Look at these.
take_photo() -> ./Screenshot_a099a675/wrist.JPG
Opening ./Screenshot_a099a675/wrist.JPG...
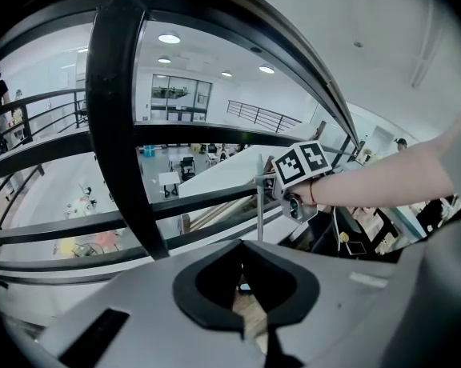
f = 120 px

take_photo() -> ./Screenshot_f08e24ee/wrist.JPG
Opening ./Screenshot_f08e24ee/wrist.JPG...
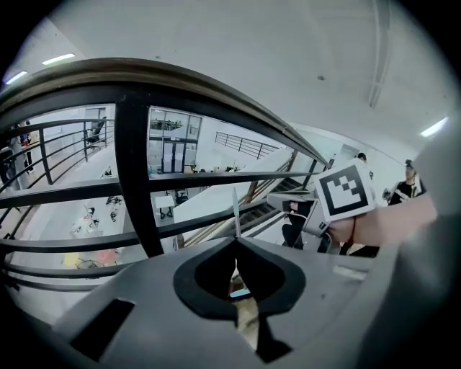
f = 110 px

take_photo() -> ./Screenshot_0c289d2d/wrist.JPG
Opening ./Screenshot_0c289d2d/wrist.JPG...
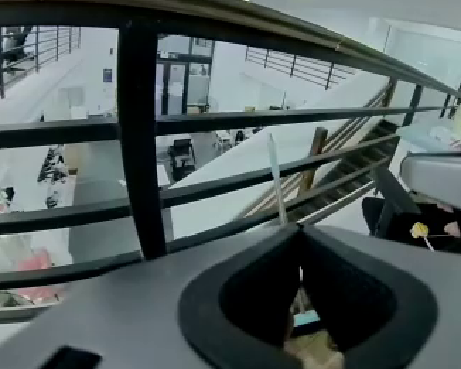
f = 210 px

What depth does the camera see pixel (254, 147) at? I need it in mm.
Around 2555 mm.
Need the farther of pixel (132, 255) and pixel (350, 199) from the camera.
Pixel (350, 199).
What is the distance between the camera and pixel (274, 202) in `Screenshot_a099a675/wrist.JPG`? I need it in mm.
Around 640 mm.
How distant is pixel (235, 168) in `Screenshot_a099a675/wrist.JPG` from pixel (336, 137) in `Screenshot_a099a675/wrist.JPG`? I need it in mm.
Around 3762 mm.
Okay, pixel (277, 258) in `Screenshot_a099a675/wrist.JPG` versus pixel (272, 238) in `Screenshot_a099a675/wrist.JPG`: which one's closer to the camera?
Pixel (277, 258) in `Screenshot_a099a675/wrist.JPG`.
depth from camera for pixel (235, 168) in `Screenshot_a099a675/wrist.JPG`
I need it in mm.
Around 2364 mm.
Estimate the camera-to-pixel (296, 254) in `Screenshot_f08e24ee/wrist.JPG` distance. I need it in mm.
Around 64 mm.
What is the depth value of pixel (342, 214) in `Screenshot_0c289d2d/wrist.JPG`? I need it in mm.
Around 1059 mm.
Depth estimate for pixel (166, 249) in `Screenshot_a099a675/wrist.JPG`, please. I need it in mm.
Around 333 mm.
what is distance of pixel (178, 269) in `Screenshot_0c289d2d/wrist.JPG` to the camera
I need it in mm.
Around 82 mm.
